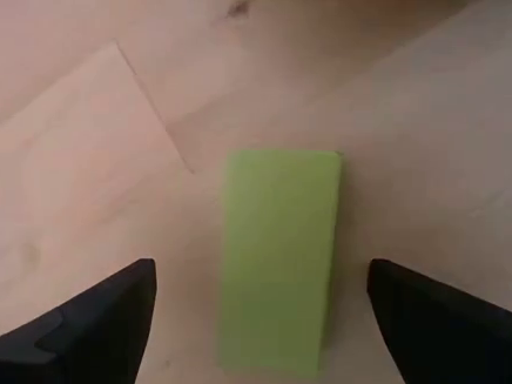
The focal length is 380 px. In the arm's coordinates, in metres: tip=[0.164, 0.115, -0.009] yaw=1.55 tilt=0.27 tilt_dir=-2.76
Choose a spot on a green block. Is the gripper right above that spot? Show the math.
Green block: at (280, 258)
Where the gripper would land: (260, 281)
Gap right in the image ≈ 0.006 m
Gap up in the image ≈ 0.008 m
Image right, in the arm's axes = (cos(yaw), sin(yaw)) = (cos(1.55), sin(1.55)) = (0.021, 1.000)
Image up, in the arm's axes = (-sin(yaw), cos(yaw)) = (-1.000, 0.021)
Move = gap right × image right + gap up × image up = 0.006 × (0.021, 1.000) + 0.008 × (-1.000, 0.021) = (-0.008, 0.006) m
New position = tip + move = (0.164, 0.115) + (-0.008, 0.006) = (0.156, 0.121) m
Length of the move = √((-0.008)² + 0.006²) = 0.010 m
Lined up (within 0.02 m)? 0.010 < 0.02, so yes
